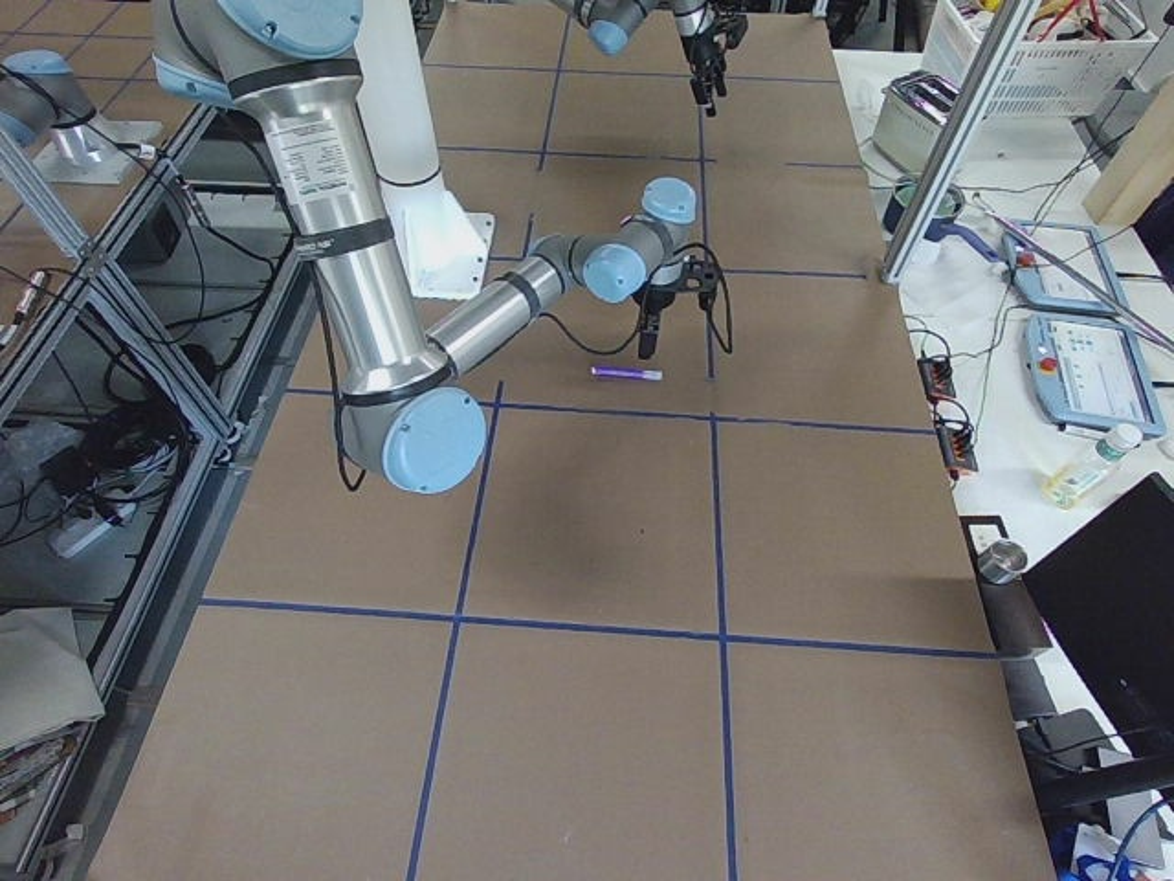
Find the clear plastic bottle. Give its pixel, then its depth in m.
(1063, 489), 1.223 m
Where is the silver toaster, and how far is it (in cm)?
(916, 107), 173.7 cm
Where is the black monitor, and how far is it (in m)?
(1107, 593), 0.854 m
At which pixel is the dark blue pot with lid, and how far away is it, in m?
(943, 224), 1.634 m
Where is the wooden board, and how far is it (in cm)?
(1143, 162), 158.8 cm
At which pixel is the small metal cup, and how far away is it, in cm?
(1002, 562), 108.8 cm
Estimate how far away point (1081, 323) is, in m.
1.487
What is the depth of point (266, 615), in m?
1.027
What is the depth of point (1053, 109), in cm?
197.7
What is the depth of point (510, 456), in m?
1.190
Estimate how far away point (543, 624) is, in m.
1.020
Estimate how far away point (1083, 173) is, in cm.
181.6
